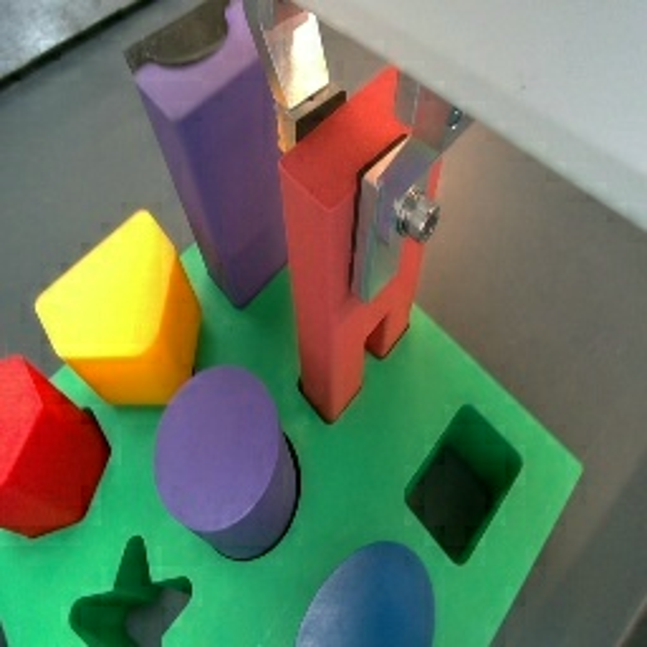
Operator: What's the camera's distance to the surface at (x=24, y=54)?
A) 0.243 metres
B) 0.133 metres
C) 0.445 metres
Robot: C) 0.445 metres
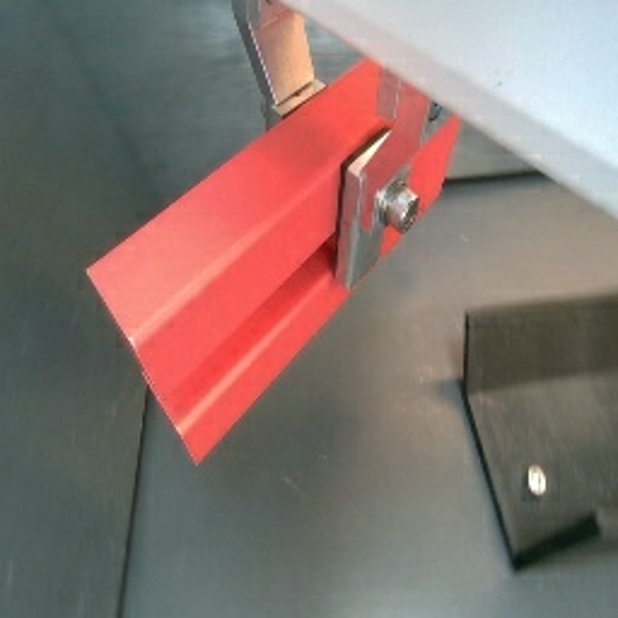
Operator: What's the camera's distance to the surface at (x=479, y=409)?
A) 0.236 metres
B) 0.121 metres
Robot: A) 0.236 metres
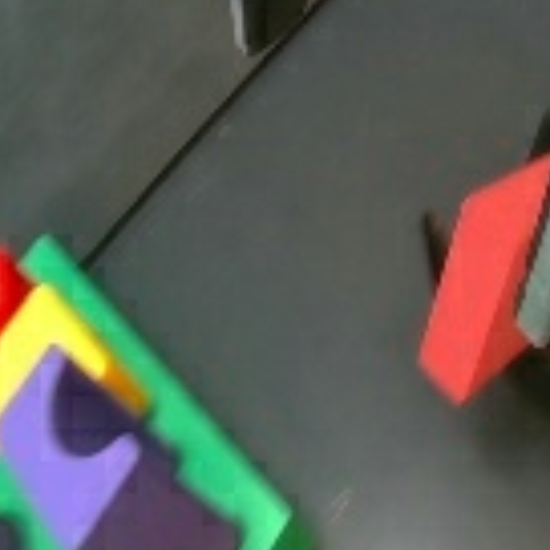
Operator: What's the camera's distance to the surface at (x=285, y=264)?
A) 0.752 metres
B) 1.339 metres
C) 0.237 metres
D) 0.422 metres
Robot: D) 0.422 metres
